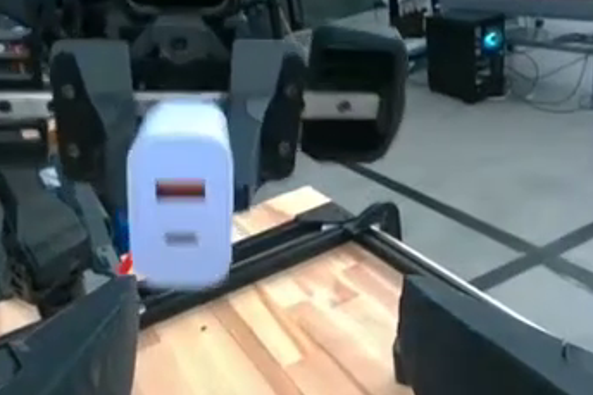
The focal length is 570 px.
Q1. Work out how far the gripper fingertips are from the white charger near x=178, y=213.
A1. 4.3 cm in a straight line.

